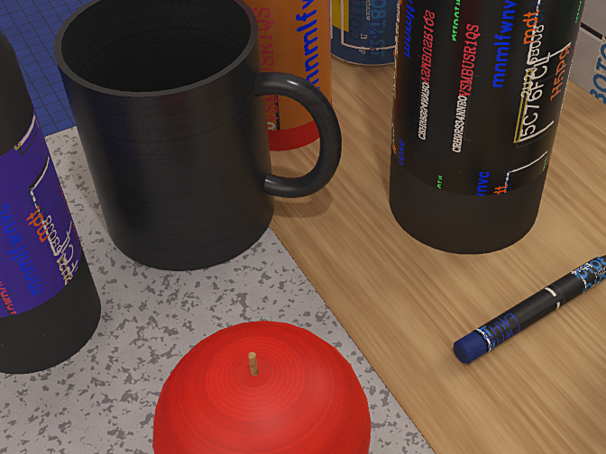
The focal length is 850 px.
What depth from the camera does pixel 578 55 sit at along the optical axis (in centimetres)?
48.3

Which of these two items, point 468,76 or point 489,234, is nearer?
point 468,76

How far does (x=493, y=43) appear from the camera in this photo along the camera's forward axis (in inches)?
12.63

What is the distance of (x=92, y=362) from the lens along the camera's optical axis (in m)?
0.376

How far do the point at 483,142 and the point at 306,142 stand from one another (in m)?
0.133

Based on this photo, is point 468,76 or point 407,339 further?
point 407,339

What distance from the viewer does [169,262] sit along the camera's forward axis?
0.405 m

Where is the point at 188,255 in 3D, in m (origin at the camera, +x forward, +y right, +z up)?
(0.401, -0.053, -0.013)

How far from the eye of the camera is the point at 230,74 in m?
0.344

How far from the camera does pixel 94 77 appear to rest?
15.70 inches

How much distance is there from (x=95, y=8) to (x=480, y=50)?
6.82 inches

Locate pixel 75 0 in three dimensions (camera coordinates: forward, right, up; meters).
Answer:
(1.905, -0.504, 0.502)

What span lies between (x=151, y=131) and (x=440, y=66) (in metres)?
0.119

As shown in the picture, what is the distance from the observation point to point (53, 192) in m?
0.332

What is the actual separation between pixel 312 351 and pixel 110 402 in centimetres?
11.2

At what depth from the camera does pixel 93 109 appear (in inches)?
13.64

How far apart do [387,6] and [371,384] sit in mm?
226

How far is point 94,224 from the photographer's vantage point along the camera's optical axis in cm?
43.4

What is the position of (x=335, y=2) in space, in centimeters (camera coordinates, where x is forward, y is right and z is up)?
(48.9, 1.8, 12.9)

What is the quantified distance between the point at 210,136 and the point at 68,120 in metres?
1.331
